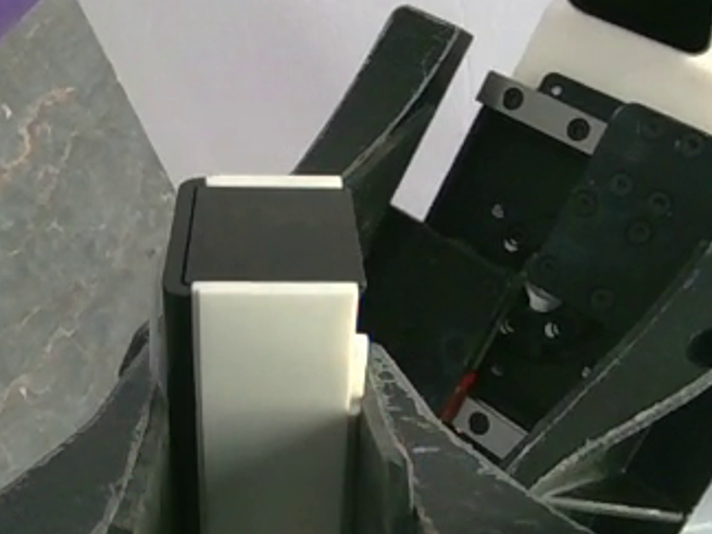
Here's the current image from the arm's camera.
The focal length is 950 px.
Which of the two, point (x=280, y=258) or point (x=64, y=431), is further from the camera?
Answer:
point (x=64, y=431)
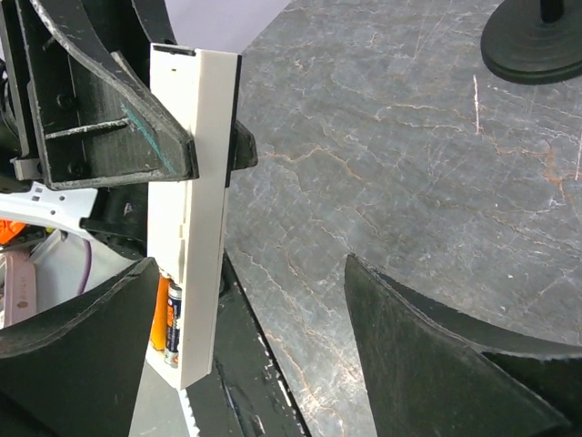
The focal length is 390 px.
Which of the two, point (x=364, y=348) or point (x=210, y=30), is further from the camera?
Answer:
point (x=210, y=30)
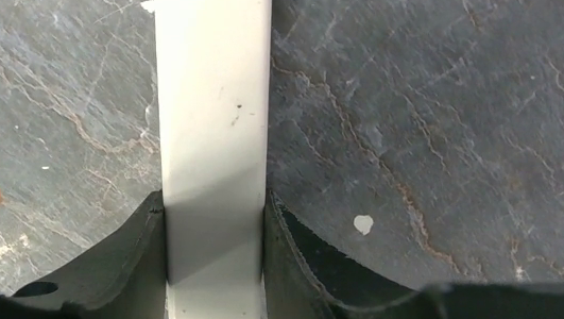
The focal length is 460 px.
Which of the two, point (x=563, y=306) or point (x=35, y=234), is further from the camera?
Answer:
point (x=35, y=234)
